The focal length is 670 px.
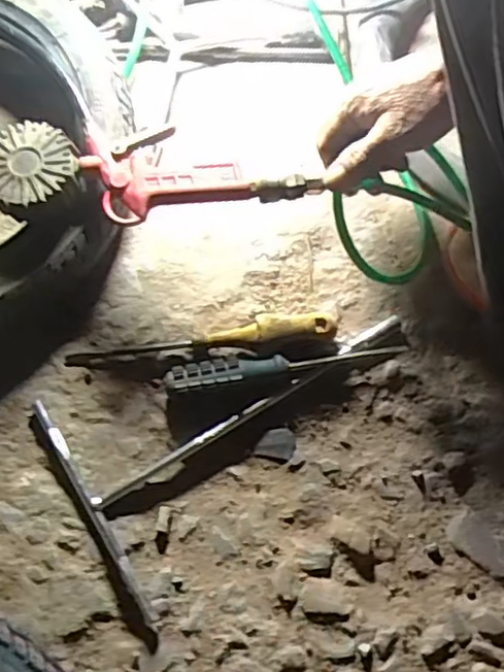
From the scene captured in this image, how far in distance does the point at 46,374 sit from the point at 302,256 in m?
0.238

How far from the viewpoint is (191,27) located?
0.647 metres

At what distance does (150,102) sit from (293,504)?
401 millimetres

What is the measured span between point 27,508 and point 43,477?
0.025 m

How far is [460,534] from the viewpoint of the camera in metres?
0.514

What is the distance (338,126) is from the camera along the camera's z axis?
0.503 metres

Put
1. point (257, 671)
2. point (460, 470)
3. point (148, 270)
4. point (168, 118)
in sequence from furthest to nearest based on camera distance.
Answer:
point (168, 118) > point (148, 270) > point (460, 470) > point (257, 671)

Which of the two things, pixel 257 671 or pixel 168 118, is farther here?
pixel 168 118

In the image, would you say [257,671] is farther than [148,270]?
No

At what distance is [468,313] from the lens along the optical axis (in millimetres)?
577

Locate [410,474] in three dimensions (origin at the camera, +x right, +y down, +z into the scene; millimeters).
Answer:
(126, 110, 525)

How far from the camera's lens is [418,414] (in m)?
0.543

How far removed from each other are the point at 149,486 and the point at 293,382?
0.459 feet

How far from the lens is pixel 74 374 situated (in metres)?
0.545

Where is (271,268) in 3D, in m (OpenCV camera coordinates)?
(0.017, -0.059, 0.584)

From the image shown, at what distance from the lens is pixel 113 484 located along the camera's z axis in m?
0.515

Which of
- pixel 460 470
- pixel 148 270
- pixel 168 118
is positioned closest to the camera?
pixel 460 470

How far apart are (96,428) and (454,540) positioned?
0.961 feet

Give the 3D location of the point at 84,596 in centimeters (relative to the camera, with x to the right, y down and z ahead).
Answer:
(-12.3, 19.1, 49.2)

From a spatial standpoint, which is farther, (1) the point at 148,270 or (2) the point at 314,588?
(1) the point at 148,270

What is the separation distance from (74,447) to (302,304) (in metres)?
0.222

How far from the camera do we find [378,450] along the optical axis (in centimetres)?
53.3

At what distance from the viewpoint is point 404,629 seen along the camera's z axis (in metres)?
0.493
